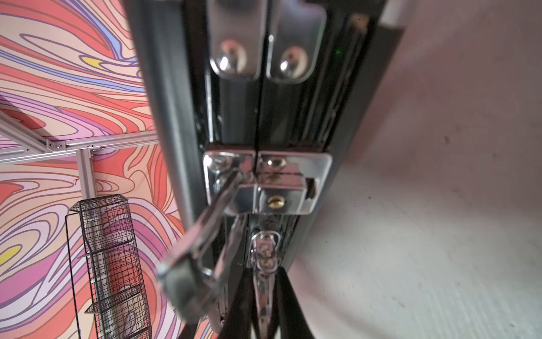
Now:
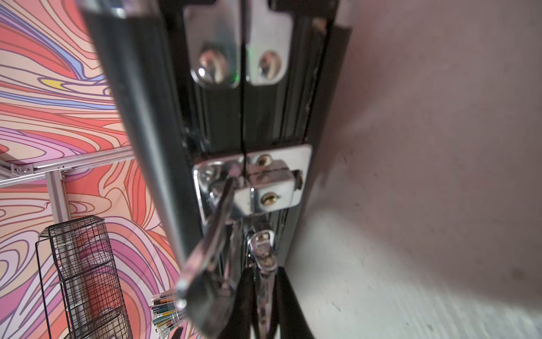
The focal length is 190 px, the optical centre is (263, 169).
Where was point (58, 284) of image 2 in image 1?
[83, 257]
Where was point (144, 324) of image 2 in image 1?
[160, 303]
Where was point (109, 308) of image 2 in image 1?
[130, 284]
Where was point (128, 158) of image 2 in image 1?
[152, 142]
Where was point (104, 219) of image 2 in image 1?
[128, 200]
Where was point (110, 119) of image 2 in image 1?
[139, 101]
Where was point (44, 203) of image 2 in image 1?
[73, 179]
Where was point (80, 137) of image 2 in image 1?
[110, 117]
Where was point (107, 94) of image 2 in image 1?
[140, 76]
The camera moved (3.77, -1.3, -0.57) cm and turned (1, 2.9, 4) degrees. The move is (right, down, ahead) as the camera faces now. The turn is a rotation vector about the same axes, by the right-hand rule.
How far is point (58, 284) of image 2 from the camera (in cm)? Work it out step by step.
Match in image 1: (83, 257)
Lens distortion: small, but non-square pixels can throw off triangulation
Depth by eye ≈ 50.6 cm
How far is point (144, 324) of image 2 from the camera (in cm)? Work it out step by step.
Match in image 1: (160, 303)
Lens distortion: small, but non-square pixels can throw off triangulation
Depth by eye ≈ 56.4 cm
